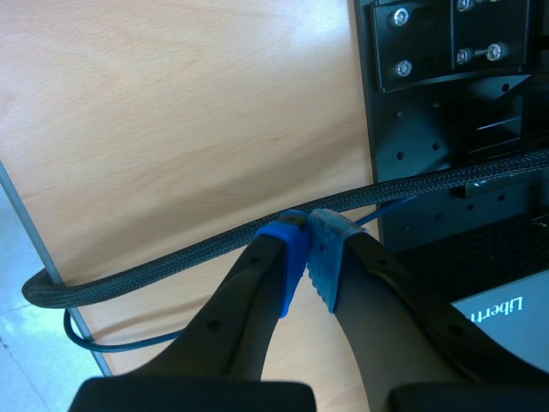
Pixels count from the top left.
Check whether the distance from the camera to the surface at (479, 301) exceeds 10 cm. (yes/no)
yes
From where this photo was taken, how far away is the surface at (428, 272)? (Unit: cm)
25.1 cm
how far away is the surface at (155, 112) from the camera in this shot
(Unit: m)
0.211 m
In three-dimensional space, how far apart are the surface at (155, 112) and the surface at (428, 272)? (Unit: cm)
22.1 cm
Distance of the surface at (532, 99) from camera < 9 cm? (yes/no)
no
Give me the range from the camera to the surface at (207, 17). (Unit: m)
0.200 m
